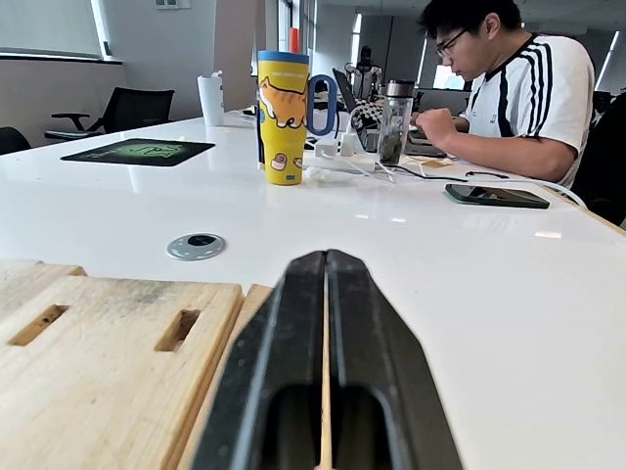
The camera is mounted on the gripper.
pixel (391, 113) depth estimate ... 65.1 centimetres
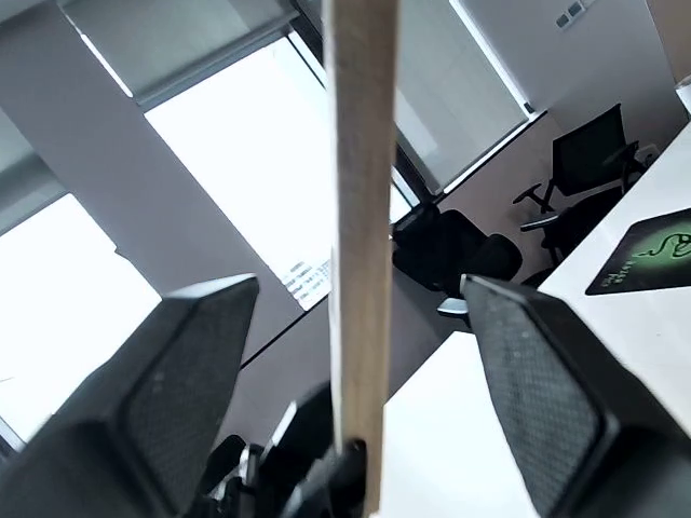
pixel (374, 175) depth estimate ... 10.1 centimetres
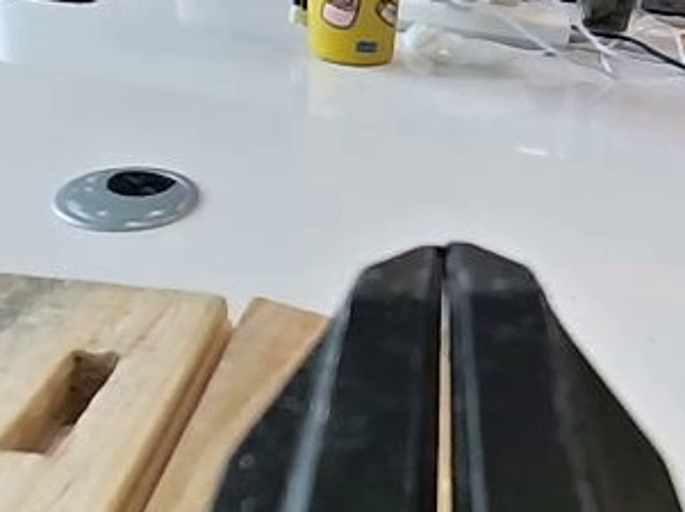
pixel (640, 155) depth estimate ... 41.0 centimetres
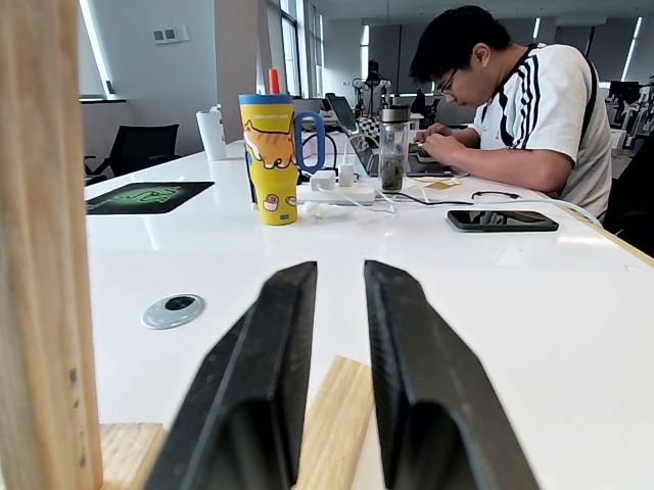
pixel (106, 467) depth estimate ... 16.0 centimetres
